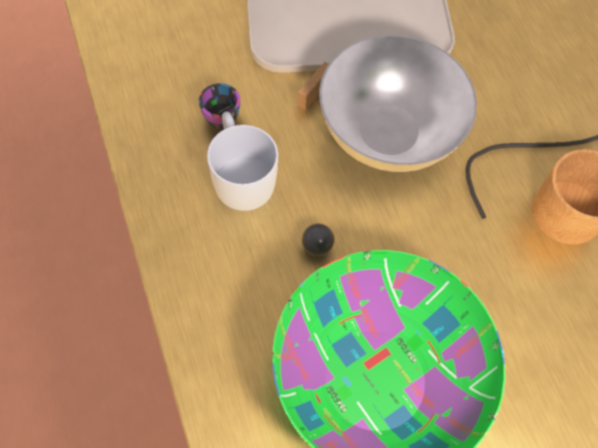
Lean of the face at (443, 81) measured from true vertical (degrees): 27
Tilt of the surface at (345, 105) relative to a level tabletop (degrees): 44
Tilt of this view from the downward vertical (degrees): 25
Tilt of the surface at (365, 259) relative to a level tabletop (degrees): 80
